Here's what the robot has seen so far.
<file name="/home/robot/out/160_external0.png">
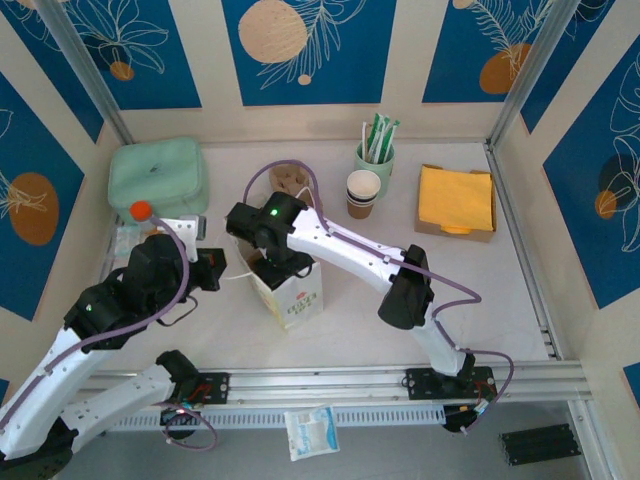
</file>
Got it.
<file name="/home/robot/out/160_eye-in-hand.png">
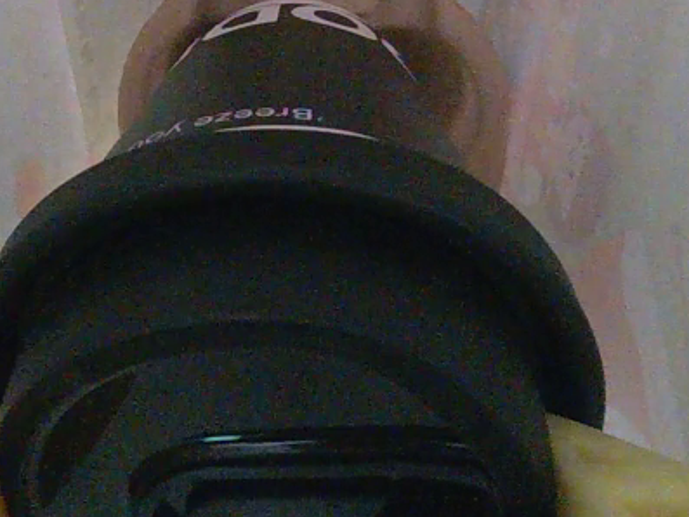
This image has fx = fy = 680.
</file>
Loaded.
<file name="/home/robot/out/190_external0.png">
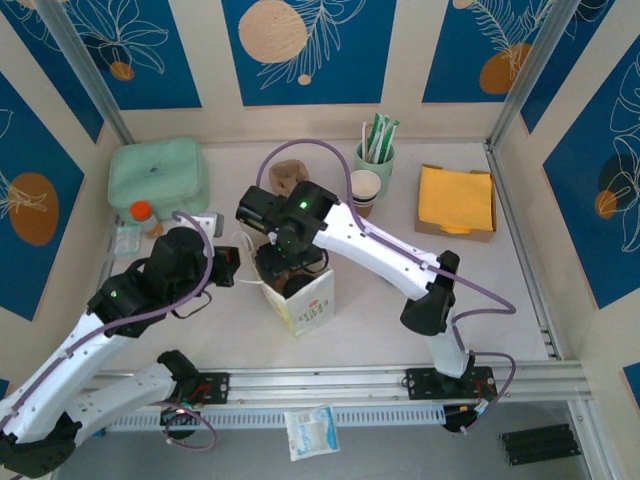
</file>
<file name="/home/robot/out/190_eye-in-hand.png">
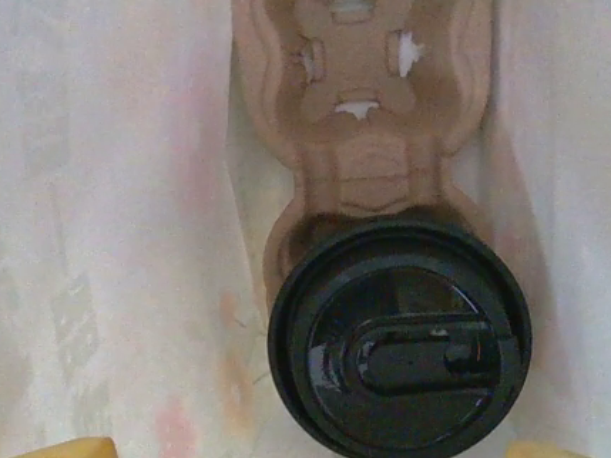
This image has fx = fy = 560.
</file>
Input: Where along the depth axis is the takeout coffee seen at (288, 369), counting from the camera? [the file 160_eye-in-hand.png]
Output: Estimated at 7.3 cm.
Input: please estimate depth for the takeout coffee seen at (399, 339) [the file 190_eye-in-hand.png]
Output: Around 17.4 cm.
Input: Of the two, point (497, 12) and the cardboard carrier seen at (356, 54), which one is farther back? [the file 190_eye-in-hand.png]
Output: The cardboard carrier seen at (356, 54) is further.
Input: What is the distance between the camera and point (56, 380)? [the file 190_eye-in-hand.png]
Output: Looks like 10.9 cm.
